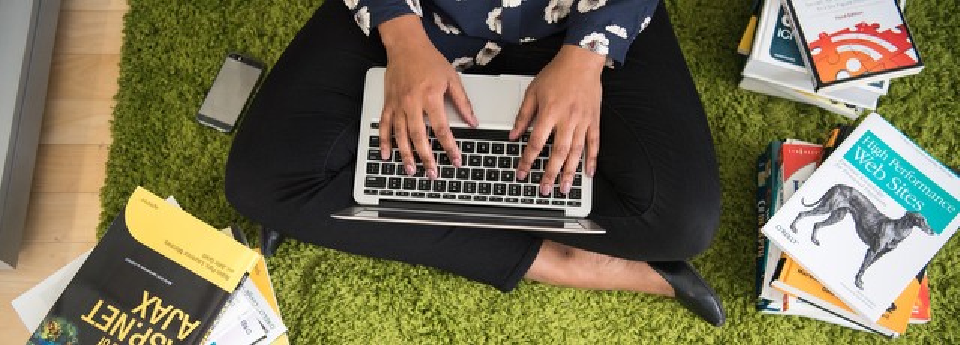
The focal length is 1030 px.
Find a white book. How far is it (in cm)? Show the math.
Position in the image: (800, 96)
Edges: (740, 80), (861, 113)
Apparent size = √((861 - 740)² + (113 - 80)²) = 125 px
Actual size ≈ 19.7 cm
Depth = focal length × actual size / apparent size = 1030 × 19.7 / 125 = 162.3 cm
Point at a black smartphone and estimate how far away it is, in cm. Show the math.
Position in the image: (230, 92)
Edges: (210, 126), (251, 57)
Apparent size = √((251 - 210)² + (126 - 57)²) = 80 px
Actual size ≈ 12.8 cm
Depth = focal length × actual size / apparent size = 1030 × 12.8 / 80 = 164.8 cm
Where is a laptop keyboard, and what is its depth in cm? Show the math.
Position in the image: (471, 174)
Edges: (366, 167), (582, 180)
Apparent size = √((582 - 366)² + (180 - 167)²) = 216 px
Actual size ≈ 27.9 cm
Depth = focal length × actual size / apparent size = 1030 × 27.9 / 216 = 133.0 cm
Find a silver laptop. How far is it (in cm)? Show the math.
Position in the image: (474, 176)
Edges: (357, 155), (591, 191)
Apparent size = √((591 - 357)² + (191 - 155)²) = 237 px
Actual size ≈ 30.6 cm
Depth = focal length × actual size / apparent size = 1030 × 30.6 / 237 = 133.0 cm
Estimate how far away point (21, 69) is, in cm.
157.5
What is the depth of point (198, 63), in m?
1.668
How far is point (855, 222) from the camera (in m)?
1.468
